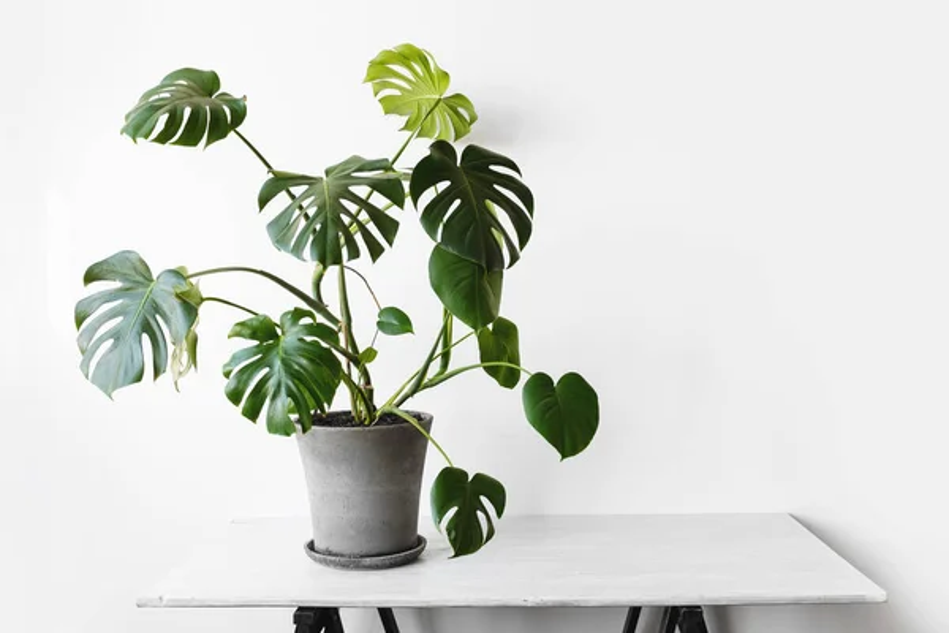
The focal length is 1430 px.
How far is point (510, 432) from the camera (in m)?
2.812
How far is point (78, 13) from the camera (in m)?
2.852
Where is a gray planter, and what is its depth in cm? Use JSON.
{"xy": [364, 489], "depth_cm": 244.2}
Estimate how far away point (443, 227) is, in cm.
226.3
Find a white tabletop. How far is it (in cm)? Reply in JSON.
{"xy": [532, 565], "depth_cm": 247.2}
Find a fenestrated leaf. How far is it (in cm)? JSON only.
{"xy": [334, 211], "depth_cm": 223.0}
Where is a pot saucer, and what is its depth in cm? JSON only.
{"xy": [366, 559], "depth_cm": 244.4}
